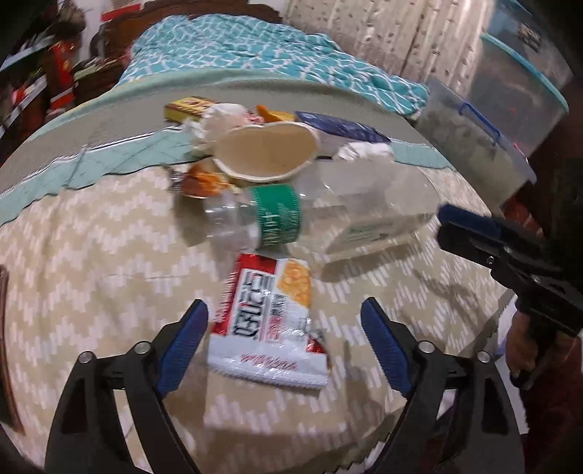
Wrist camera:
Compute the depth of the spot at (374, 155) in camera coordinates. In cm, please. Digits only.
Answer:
19.0
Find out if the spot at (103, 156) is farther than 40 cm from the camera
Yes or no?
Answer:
No.
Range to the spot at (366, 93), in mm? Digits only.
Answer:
580
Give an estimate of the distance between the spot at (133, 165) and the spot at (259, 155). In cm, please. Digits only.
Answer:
15.3
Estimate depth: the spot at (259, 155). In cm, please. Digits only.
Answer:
15.2
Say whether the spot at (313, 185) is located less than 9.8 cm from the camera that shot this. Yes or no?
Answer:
No.
